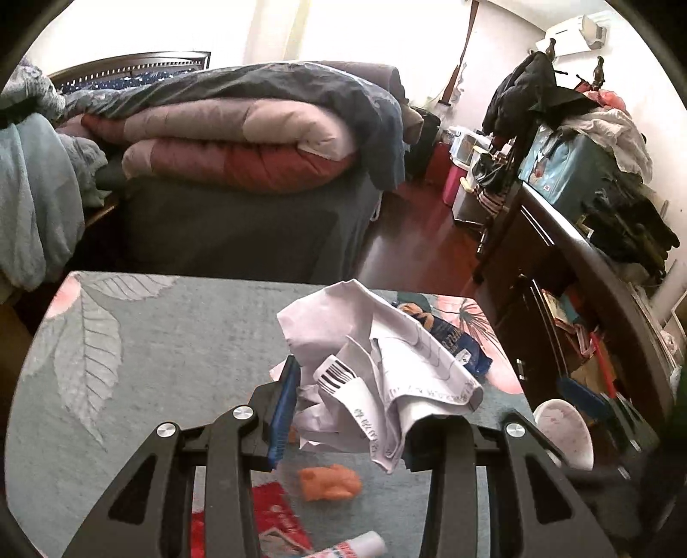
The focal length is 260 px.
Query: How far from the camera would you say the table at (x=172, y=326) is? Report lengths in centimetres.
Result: Somewhere near 21.2 centimetres.
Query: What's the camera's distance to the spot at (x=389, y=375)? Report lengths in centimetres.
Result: The camera is 7.8 centimetres from the spot at (x=389, y=375).
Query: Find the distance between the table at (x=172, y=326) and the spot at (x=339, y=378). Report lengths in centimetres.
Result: Somewhere around 19.6 centimetres.
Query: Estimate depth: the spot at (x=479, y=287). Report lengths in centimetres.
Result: 126.8 centimetres from the camera.
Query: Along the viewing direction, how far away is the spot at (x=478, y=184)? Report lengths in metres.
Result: I'd say 1.453 metres.
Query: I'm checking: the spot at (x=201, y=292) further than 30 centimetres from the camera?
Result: no
